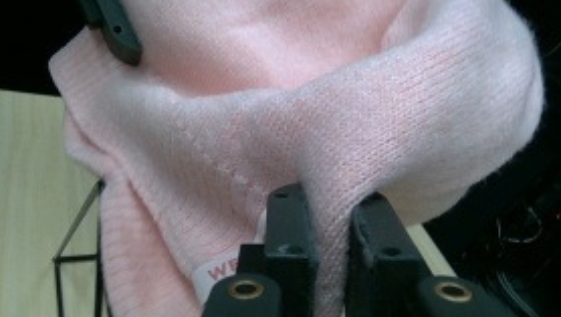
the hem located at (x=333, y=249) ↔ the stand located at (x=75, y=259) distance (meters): 0.304
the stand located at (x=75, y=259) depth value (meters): 0.337
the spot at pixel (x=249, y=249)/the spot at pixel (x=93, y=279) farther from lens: spot at pixel (x=93, y=279)
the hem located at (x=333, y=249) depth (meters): 0.093
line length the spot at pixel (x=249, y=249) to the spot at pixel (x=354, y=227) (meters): 0.022
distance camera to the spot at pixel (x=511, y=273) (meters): 1.688
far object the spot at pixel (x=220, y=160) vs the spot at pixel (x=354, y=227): spot at pixel (x=220, y=160)
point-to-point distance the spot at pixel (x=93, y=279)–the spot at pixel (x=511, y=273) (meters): 1.752
